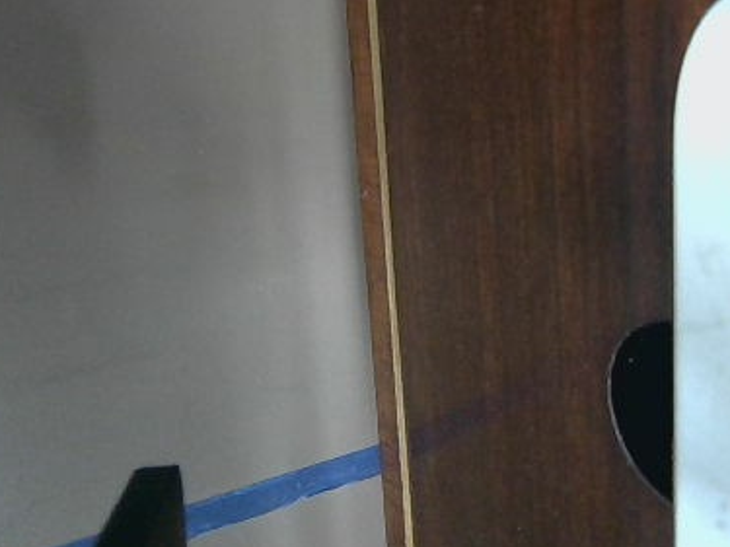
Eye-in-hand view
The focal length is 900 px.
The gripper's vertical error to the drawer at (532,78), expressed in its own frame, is 2.8 inches up.
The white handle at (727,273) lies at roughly 4.6 inches from the camera.
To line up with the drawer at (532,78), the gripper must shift right.
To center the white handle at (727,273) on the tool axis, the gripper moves 1.3 inches right and 1.9 inches up.
